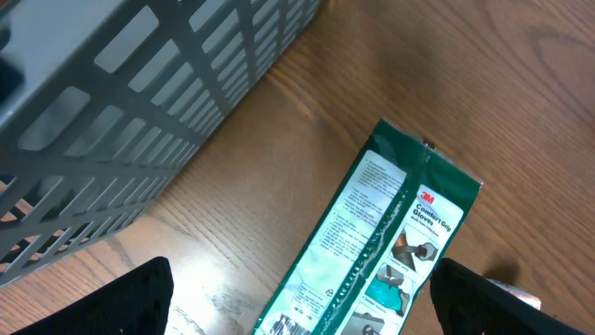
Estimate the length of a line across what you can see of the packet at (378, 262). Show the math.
Real size ~ 12.8 cm
Edge pixels: (317, 225), (419, 287)
Size in pixels = sqrt((419 - 317)**2 + (287 - 225)**2) = 119 px
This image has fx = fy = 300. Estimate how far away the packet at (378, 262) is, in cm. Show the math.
Depth = focal length * real size / size in pixels = 300 * 12.8 / 119 = 32.3 cm
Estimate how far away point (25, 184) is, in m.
0.111
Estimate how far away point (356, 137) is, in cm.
34.6
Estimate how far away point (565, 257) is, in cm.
34.5
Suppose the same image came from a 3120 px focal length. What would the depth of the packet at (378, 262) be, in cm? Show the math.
Depth = focal length * real size / size in pixels = 3120 * 12.8 / 119 = 335.6 cm
